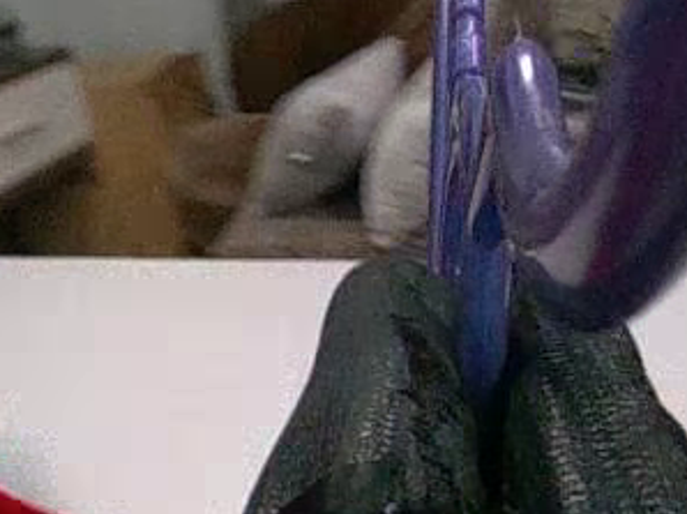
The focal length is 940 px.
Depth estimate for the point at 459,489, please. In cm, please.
6.4 cm.
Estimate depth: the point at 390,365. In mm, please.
70 mm.
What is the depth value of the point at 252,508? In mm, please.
67 mm.
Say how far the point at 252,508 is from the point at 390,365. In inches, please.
0.6 in.
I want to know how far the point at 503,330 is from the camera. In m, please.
0.076 m.
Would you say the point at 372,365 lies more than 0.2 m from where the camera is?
No.
